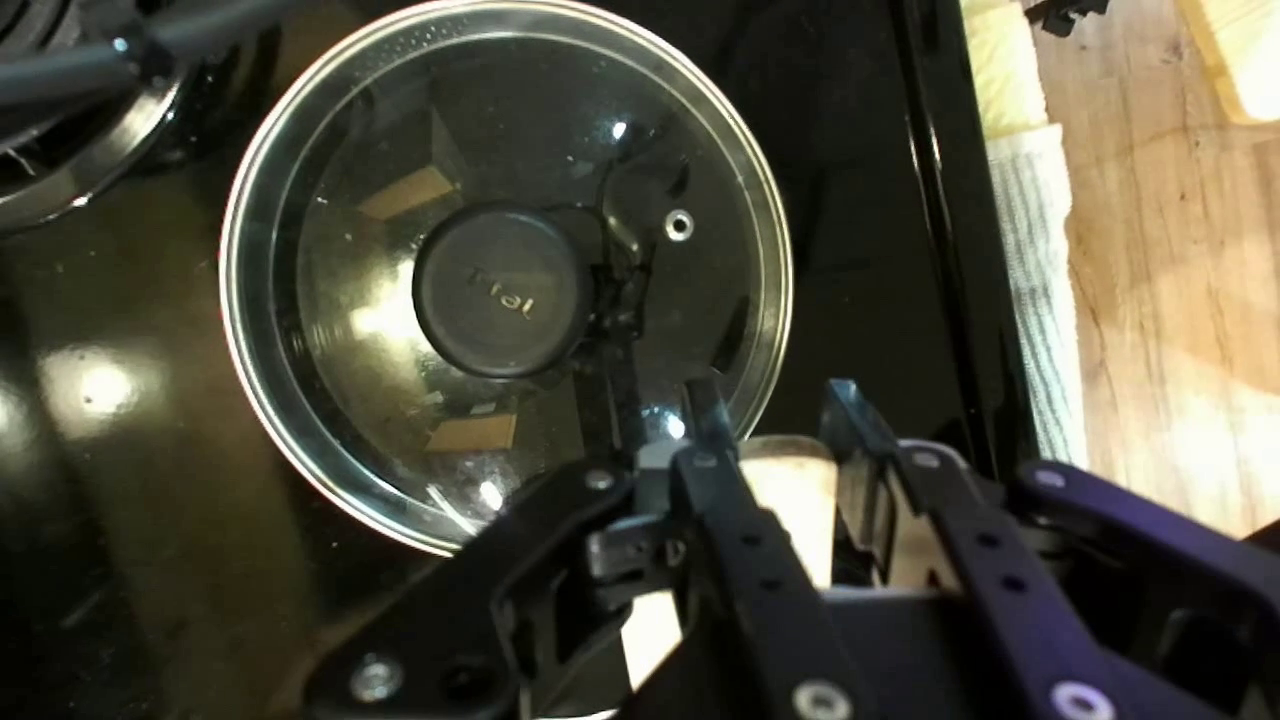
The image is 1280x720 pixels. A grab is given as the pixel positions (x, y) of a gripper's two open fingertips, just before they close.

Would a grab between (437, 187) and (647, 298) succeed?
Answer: Yes

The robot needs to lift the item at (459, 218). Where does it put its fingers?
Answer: [[470, 173], [574, 386]]

